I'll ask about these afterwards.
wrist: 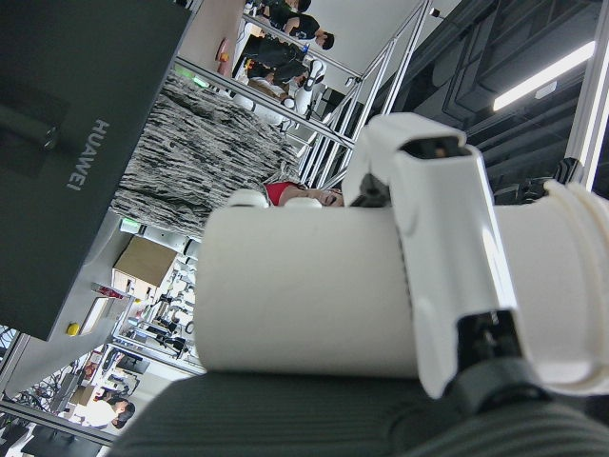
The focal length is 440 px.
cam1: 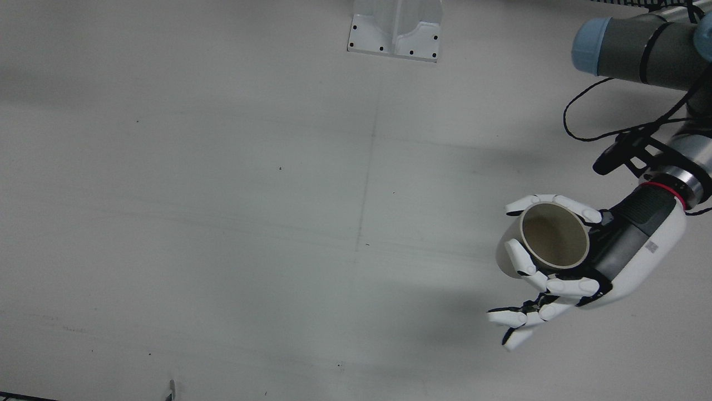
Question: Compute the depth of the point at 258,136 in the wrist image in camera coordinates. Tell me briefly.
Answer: I'd say 1383 millimeters.

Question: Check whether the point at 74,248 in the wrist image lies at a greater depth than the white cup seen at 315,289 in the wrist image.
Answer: yes

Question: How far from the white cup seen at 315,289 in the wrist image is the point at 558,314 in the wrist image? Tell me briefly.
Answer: Approximately 58 millimeters.

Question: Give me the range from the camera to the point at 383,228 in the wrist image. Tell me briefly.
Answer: Around 120 millimeters.

